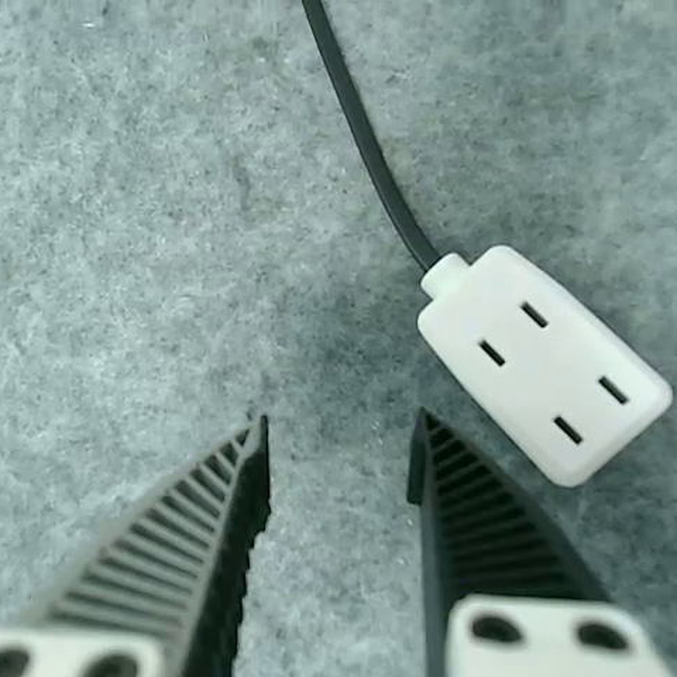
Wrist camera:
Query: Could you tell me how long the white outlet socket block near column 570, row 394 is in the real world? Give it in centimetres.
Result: roughly 5.4 cm
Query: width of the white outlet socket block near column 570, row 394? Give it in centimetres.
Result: roughly 2.9 cm
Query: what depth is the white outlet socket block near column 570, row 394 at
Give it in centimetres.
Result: roughly 12.9 cm
